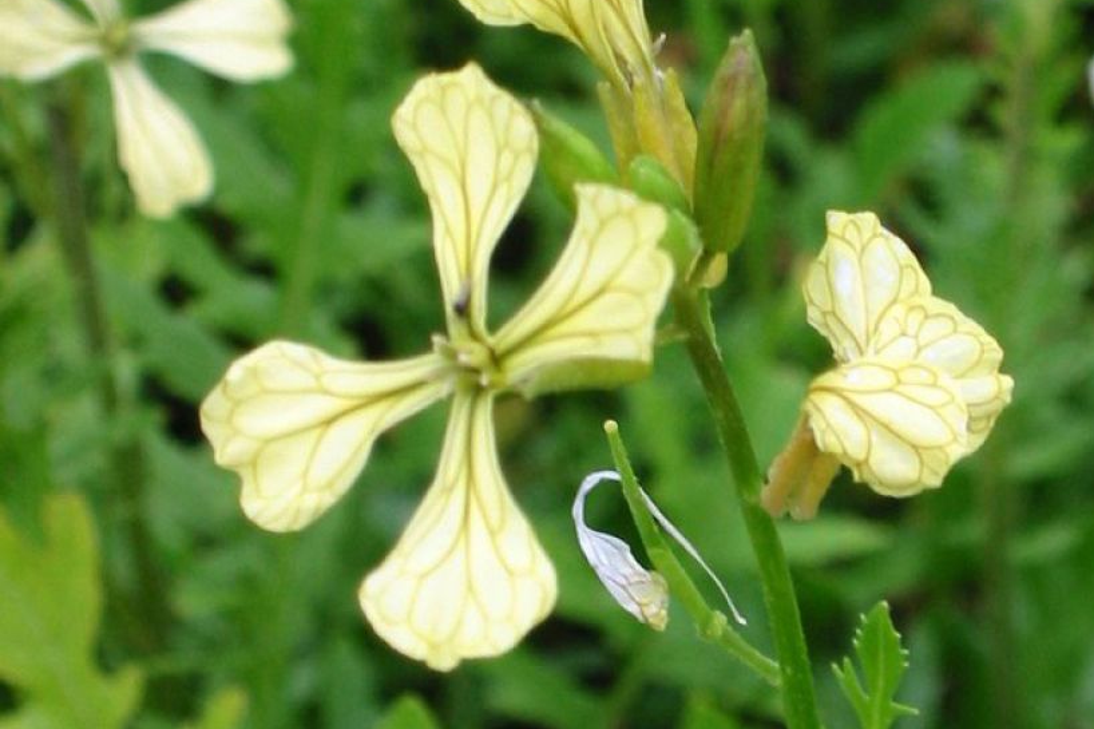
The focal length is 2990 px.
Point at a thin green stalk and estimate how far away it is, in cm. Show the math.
Pixel: (106, 375)
Edge pixels: (52, 99), (151, 646)
Apparent size = √((151 − 52)² + (646 − 99)²) = 556 px
Actual size ≈ 4.4 cm
Depth = focal length × actual size ÷ apparent size = 2990 × 4.4 ÷ 556 = 23.7 cm
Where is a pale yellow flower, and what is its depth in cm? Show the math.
Pixel: (467, 368)
Edge pixels: (368, 618), (532, 126)
Apparent size = √((532 − 368)² + (618 − 126)²) = 519 px
Actual size ≈ 2.7 cm
Depth = focal length × actual size ÷ apparent size = 2990 × 2.7 ÷ 519 = 15.6 cm
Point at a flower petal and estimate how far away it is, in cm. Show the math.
Pixel: (463, 555)
Edge pixels: (444, 668), (488, 391)
Apparent size = √((488 − 444)² + (668 − 391)²) = 280 px
Actual size ≈ 1.4 cm
Depth = focal length × actual size ÷ apparent size = 2990 × 1.4 ÷ 280 = 14.9 cm
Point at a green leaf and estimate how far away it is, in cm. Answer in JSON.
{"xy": [872, 713], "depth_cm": 15.6}
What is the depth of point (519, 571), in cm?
14.9
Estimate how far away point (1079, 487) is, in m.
0.297
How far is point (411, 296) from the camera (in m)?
0.293
